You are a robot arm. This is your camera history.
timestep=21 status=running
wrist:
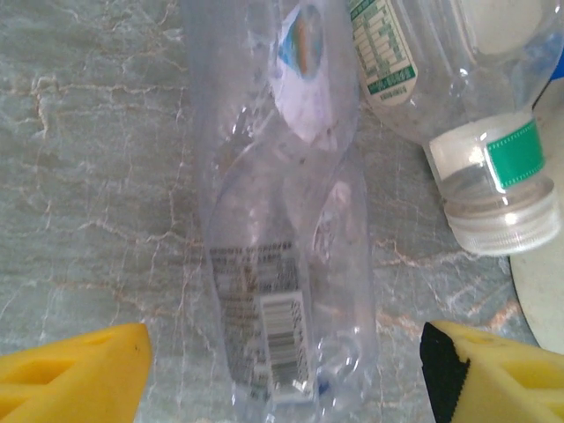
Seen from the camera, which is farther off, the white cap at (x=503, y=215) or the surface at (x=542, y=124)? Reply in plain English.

Between the white cap at (x=503, y=215) and the surface at (x=542, y=124), the one lying at greater depth is the surface at (x=542, y=124).

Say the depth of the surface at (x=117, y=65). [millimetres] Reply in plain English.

The image puts the surface at (x=117, y=65) at a depth of 131mm.

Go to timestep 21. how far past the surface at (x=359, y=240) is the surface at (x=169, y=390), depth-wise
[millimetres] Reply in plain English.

Along the optical axis, the surface at (x=169, y=390) is offset behind the surface at (x=359, y=240) by 33mm.

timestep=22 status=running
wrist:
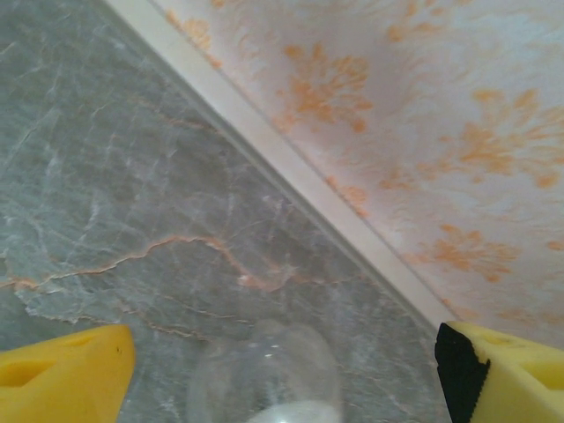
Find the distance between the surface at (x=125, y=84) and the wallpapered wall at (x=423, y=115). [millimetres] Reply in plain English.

The segment joining the surface at (x=125, y=84) and the wallpapered wall at (x=423, y=115) has a length of 147mm.

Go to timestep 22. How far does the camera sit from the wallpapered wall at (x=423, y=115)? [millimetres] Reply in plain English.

The estimated depth of the wallpapered wall at (x=423, y=115) from the camera is 167mm.

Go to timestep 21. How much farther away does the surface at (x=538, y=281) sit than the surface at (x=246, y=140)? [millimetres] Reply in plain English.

Depth-wise, the surface at (x=538, y=281) exceeds the surface at (x=246, y=140) by 63mm.

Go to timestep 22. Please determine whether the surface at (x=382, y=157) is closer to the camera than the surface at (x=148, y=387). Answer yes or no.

No.

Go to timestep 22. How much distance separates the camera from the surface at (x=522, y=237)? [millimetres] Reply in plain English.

From the lens, the surface at (x=522, y=237) is about 190mm away.

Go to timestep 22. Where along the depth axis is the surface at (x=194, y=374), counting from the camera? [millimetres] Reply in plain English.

Looking through the camera, the surface at (x=194, y=374) is about 163mm away.

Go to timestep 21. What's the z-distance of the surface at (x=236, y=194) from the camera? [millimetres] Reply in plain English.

The camera sees the surface at (x=236, y=194) at a depth of 95mm.

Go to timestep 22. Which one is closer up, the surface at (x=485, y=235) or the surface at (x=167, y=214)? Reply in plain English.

Looking at the surface at (x=485, y=235) and the surface at (x=167, y=214), the camera sits closer to the surface at (x=167, y=214).

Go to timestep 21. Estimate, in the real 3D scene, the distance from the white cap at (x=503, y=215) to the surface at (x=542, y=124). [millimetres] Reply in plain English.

The direct distance between the white cap at (x=503, y=215) and the surface at (x=542, y=124) works out to 68mm.

